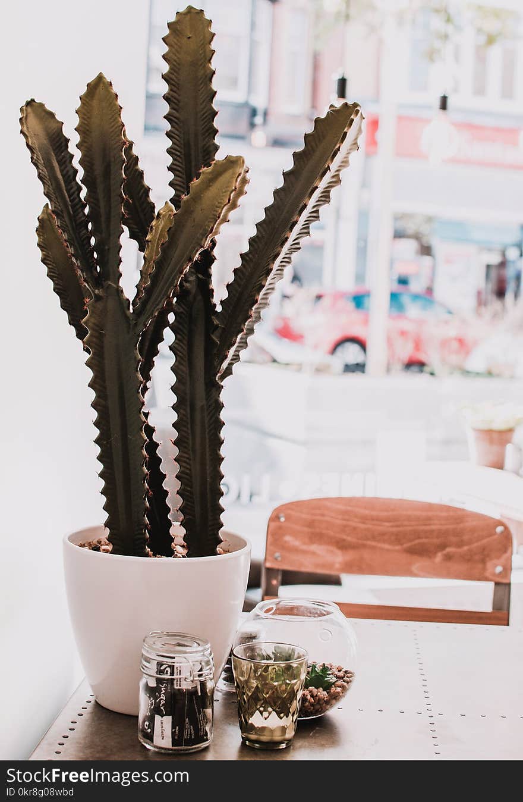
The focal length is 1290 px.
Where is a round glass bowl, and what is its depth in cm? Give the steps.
Pixel: (312, 638)
Endpoints: (267, 600), (347, 689)
Span in the image = sqrt((347 - 267)^2 + (689 - 600)^2) = 120 px
Physical span: about 12.3 cm
Distance from the camera = focal length * physical span / span in the image = 1290 * 12.3 / 120 = 132.2 cm
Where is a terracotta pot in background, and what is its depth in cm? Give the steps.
Pixel: (488, 446)
Endpoints: (470, 452), (513, 435)
Span in the image = sqrt((513 - 470)^2 + (452 - 435)^2) = 46 px
Physical span: about 13.6 cm
Distance from the camera = focal length * physical span / span in the image = 1290 * 13.6 / 46 = 381.4 cm
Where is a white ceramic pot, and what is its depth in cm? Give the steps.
Pixel: (148, 608)
Endpoints: (75, 632), (248, 576)
Span in the image = sqrt((248 - 75)^2 + (632 - 576)^2) = 182 px
Physical span: about 17.4 cm
Distance from the camera = focal length * physical span / span in the image = 1290 * 17.4 / 182 = 123.3 cm
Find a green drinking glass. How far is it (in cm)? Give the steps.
Pixel: (268, 692)
Endpoints: (267, 748), (270, 643)
Span in the image = sqrt((270 - 267)^2 + (748 - 643)^2) = 105 px
Physical span: about 9.8 cm
Distance from the camera = focal length * physical span / span in the image = 1290 * 9.8 / 105 = 120.4 cm
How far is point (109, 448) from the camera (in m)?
1.235
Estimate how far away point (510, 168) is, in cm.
418.6
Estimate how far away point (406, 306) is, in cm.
410.0
